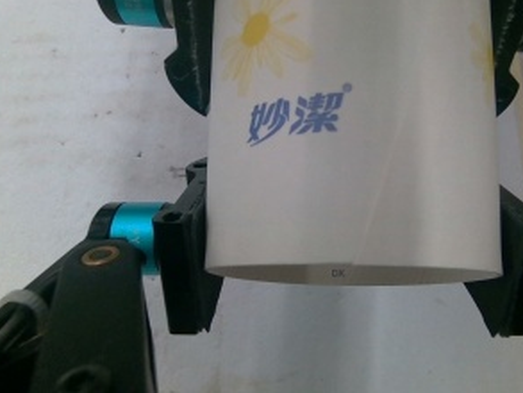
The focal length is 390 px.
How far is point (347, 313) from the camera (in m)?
0.17
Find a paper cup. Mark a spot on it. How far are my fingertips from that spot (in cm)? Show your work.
Where the fingertips would meet: at (334, 204), depth ≈ 11.4 cm
Paper cup: at (352, 133), depth ≈ 4.9 cm
Forward = object depth − fingertip depth = 4.9 − 11.4 = -6.5 cm
Right of the fingertips ≈ -0.3 cm
Down from the fingertips ≈ -1.3 cm
Distance = √(forward² + right² + down²) = √((-6.5)² + (-0.3)² + (-1.3)²) = 6.6 cm
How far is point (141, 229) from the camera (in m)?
0.07
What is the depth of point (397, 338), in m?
0.16
